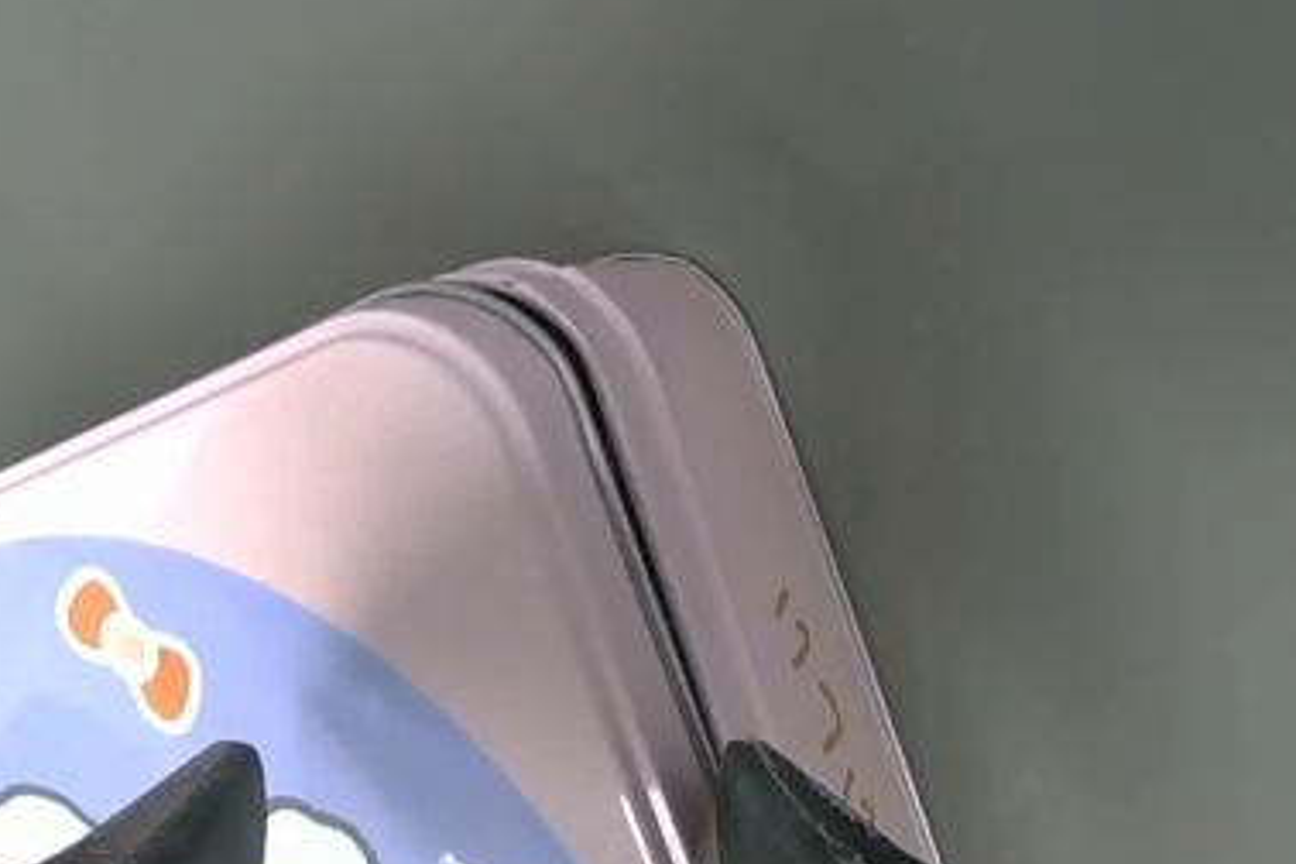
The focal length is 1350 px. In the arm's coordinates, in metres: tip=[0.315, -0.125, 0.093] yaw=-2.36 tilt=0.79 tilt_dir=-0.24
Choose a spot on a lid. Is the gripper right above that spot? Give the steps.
Lid: pixel (351, 560)
Going straight down, the gripper lands at: (528, 743)
Error right in the image ≈ -0.023 m
Error up in the image ≈ 0.020 m
Image right, in the arm's axes = (cos(yaw), sin(yaw)) = (cos(-2.36), sin(-2.36)) = (-0.710, -0.704)
Image up, in the arm's axes = (-sin(yaw), cos(yaw)) = (0.704, -0.710)
Move = error right · image right + error up · image up = -0.023 · (-0.710, -0.704) + 0.020 · (0.704, -0.710) = (0.030, 0.002) m
New position = tip + move = (0.315, -0.125) + (0.030, 0.002) = (0.345, -0.123) m
Distance to move = √(0.030² + 0.002²) = 0.030 m
Lined up (within 0.02 m)? 0.030 ≥ 0.02, so no
